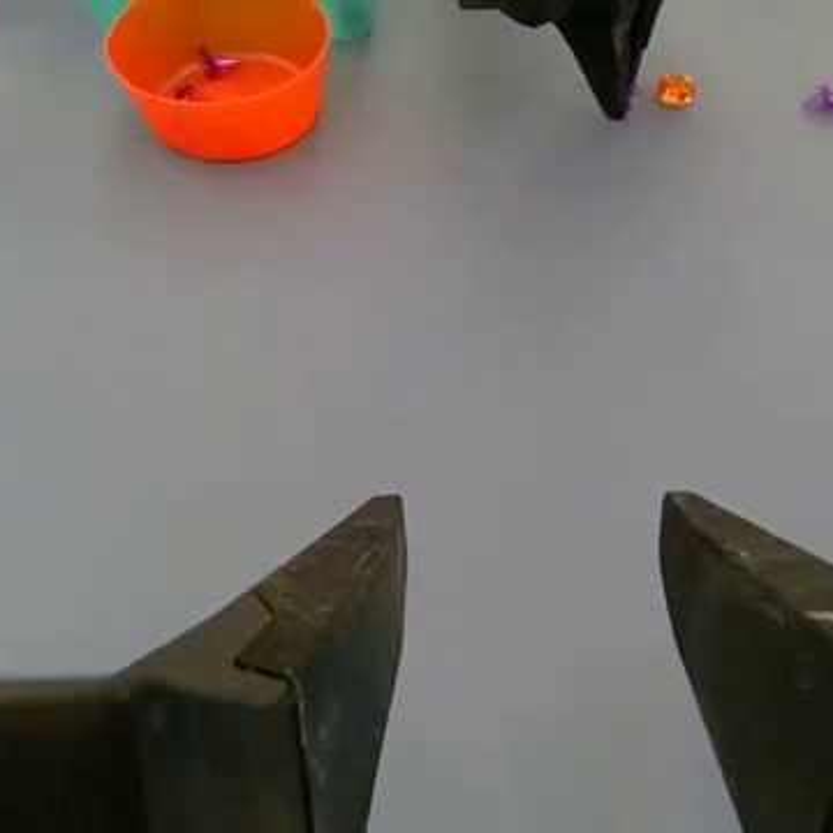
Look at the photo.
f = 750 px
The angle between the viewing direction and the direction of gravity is 31 deg.
